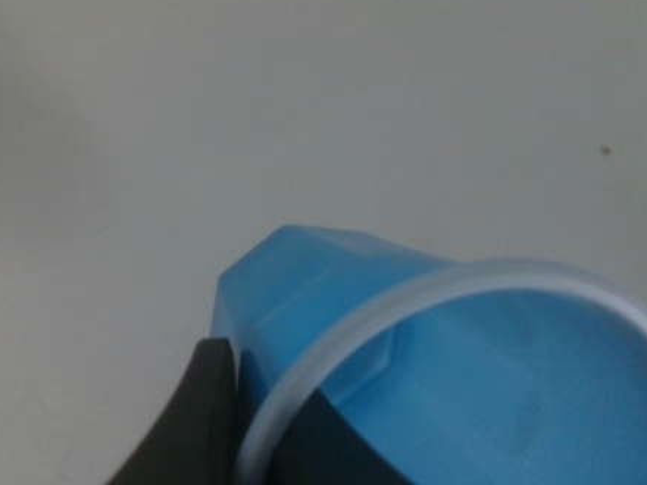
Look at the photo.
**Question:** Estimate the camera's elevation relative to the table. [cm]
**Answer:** It's 21.4 cm up.

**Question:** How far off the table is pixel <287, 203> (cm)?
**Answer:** It's 0.0 cm up.

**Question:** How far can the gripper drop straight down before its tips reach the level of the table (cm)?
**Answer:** I'd estimate 10.2 cm.

